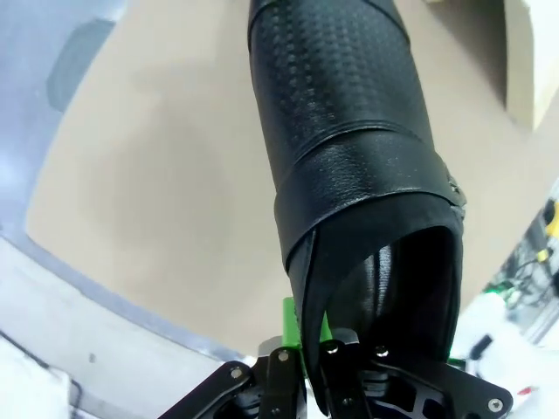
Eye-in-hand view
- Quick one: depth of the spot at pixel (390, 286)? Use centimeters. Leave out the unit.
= 13.8
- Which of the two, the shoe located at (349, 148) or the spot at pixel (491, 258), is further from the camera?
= spot at pixel (491, 258)
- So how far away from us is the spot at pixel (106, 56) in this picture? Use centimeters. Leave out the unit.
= 22.3
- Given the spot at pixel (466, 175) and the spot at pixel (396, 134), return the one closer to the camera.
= spot at pixel (396, 134)
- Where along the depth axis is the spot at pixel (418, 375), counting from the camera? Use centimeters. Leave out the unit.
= 8.4
